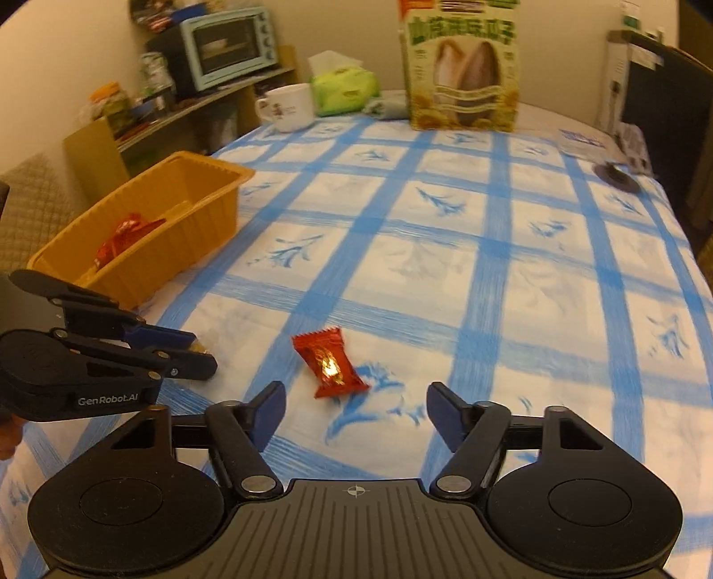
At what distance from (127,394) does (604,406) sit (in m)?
0.27

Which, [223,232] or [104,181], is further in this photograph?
[104,181]

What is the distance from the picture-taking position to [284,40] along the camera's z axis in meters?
1.05

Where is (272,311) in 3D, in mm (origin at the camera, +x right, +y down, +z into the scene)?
(-64, 3, 248)

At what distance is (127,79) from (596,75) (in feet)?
5.46

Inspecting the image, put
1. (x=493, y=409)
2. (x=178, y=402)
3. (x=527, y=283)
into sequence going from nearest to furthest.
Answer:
(x=493, y=409) → (x=178, y=402) → (x=527, y=283)

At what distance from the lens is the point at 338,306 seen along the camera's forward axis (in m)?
0.24

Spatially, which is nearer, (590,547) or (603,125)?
(590,547)

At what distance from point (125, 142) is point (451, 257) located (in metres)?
0.89

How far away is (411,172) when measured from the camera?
379 mm

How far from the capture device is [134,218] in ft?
1.07

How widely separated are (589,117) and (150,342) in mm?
1320

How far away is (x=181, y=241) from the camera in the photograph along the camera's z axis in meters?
0.27

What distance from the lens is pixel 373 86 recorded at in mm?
570

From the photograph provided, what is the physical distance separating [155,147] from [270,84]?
535 millimetres

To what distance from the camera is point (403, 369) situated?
0.668 ft

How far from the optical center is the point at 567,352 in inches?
7.69

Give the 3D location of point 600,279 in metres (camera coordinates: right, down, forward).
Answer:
(0.215, -0.025, 0.235)

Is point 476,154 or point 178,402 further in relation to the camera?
point 476,154

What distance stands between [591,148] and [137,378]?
0.61 metres

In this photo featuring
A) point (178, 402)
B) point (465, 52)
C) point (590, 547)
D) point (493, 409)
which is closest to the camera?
point (590, 547)

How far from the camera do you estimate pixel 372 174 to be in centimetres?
38.3

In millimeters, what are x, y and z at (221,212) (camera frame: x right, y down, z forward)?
(-127, -90, 289)
